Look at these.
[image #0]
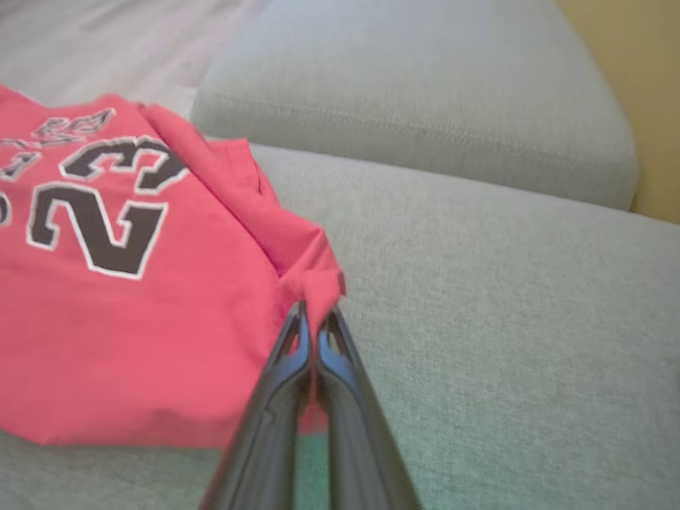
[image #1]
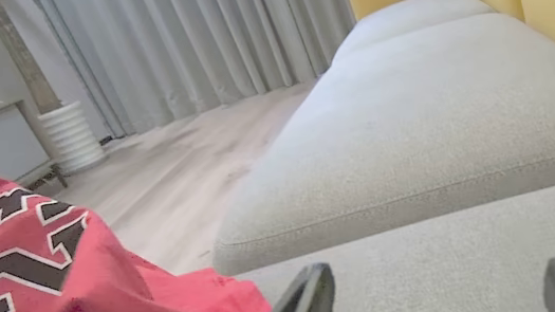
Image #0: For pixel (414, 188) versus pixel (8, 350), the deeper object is pixel (414, 188).
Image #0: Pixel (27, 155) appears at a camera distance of 20.5 cm.
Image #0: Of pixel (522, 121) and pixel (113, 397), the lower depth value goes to pixel (113, 397).
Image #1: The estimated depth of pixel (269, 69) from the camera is 377.6 cm.
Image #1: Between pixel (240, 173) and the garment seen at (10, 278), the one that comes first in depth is the garment seen at (10, 278).
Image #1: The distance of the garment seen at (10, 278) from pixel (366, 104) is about 57.4 cm.
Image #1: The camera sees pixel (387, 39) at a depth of 159.8 cm.
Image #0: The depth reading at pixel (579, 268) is 23.3 cm.
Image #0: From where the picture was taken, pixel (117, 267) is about 16.9 cm away.
